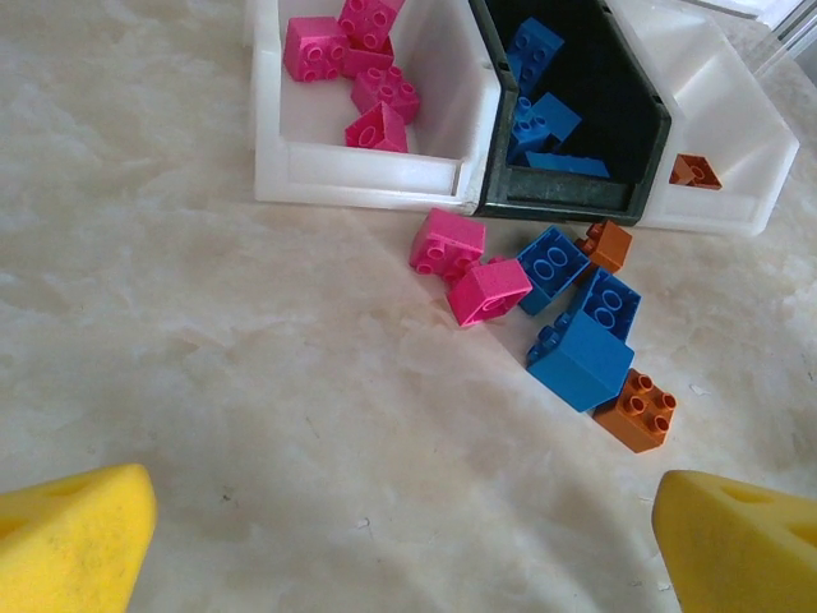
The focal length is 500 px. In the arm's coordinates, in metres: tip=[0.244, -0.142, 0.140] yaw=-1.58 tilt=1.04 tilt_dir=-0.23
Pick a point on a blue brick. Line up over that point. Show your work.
Blue brick: at (552, 261)
Spot straight below the gripper: (288, 556)
Error right in the image ~ 0.130 m
Error up in the image ~ 0.158 m
Image right, in the arm's axes = (cos(yaw), sin(yaw)) = (cos(-1.58), sin(-1.58)) = (-0.009, -1.000)
Image up, in the arm's axes = (-sin(yaw), cos(yaw)) = (1.000, -0.009)
Move = error right * image right + error up * image up = 0.130 * (-0.009, -1.000) + 0.158 * (1.000, -0.009) = (0.157, -0.131) m
New position = tip + move = (0.244, -0.142) + (0.157, -0.131) = (0.401, -0.273) m
Distance to move = sqrt(0.157**2 + (-0.131)**2) = 0.204 m
Already lined up (within 0.02 m)? 0.204 >= 0.02, so no
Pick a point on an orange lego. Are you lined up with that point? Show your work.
Orange lego: at (605, 245)
Spot straight below the gripper: (288, 556)
Error right in the image ~ 0.162 m
Error up in the image ~ 0.171 m
Image right, in the arm's axes = (cos(yaw), sin(yaw)) = (cos(-1.58), sin(-1.58)) = (-0.009, -1.000)
Image up, in the arm's axes = (-sin(yaw), cos(yaw)) = (1.000, -0.009)
Move = error right * image right + error up * image up = 0.162 * (-0.009, -1.000) + 0.171 * (1.000, -0.009) = (0.170, -0.164) m
New position = tip + move = (0.244, -0.142) + (0.170, -0.164) = (0.414, -0.306) m
Distance to move = sqrt(0.170**2 + (-0.164)**2) = 0.236 m
Lined up (within 0.02 m)? 0.236 >= 0.02, so no
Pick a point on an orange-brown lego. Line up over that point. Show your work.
Orange-brown lego: at (636, 418)
Spot straight below the gripper: (288, 556)
Error right in the image ~ 0.169 m
Error up in the image ~ 0.070 m
Image right, in the arm's axes = (cos(yaw), sin(yaw)) = (cos(-1.58), sin(-1.58)) = (-0.009, -1.000)
Image up, in the arm's axes = (-sin(yaw), cos(yaw)) = (1.000, -0.009)
Move = error right * image right + error up * image up = 0.169 * (-0.009, -1.000) + 0.070 * (1.000, -0.009) = (0.068, -0.170) m
New position = tip + move = (0.244, -0.142) + (0.068, -0.170) = (0.312, -0.312) m
Distance to move = sqrt(0.068**2 + (-0.170)**2) = 0.183 m
Already lined up (within 0.02 m)? 0.183 >= 0.02, so no
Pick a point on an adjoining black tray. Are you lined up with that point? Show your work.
Adjoining black tray: at (594, 75)
Spot straight below the gripper: (288, 556)
Error right in the image ~ 0.163 m
Error up in the image ~ 0.301 m
Image right, in the arm's axes = (cos(yaw), sin(yaw)) = (cos(-1.58), sin(-1.58)) = (-0.009, -1.000)
Image up, in the arm's axes = (-sin(yaw), cos(yaw)) = (1.000, -0.009)
Move = error right * image right + error up * image up = 0.163 * (-0.009, -1.000) + 0.301 * (1.000, -0.009) = (0.300, -0.166) m
New position = tip + move = (0.244, -0.142) + (0.300, -0.166) = (0.544, -0.308) m
Distance to move = sqrt(0.300**2 + (-0.166)**2) = 0.343 m
Lined up (within 0.02 m)? 0.343 >= 0.02, so no
